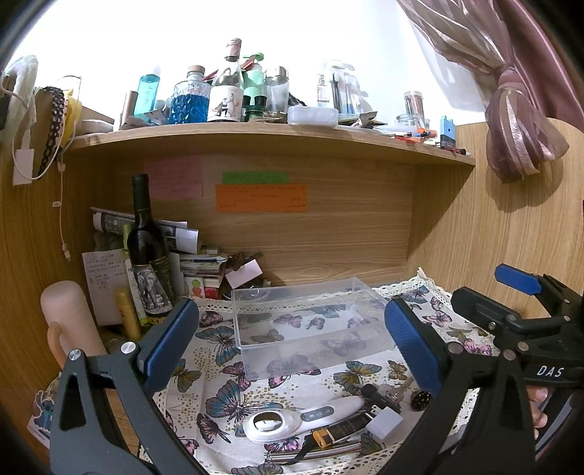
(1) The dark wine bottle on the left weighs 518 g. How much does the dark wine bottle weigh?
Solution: 518 g
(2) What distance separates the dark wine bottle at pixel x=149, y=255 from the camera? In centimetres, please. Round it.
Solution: 28 cm
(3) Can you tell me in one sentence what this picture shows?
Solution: A black and blue gripper reaches toward a cloth-covered surface holding a clear bin and assorted small items, with a wooden shelf of bottles above.
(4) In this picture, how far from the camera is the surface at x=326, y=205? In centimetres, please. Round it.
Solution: 52 cm
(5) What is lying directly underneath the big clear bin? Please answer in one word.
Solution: Cloth
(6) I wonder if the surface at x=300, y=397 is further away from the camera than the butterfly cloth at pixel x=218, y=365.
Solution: no
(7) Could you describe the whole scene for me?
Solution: A wooden nook has a curved shelf crowded with bottles and containers, and a shiny purplish curtain is tied in a knot at the upper right. Below the shelf, a patterned cloth is spread out with an empty clear bin and a cluster of handheld items, while a dark wine bottle and papers stand to the left. Black gripper parts with blue pads frame the front of the view.
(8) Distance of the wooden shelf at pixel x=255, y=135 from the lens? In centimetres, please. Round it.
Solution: 26 cm
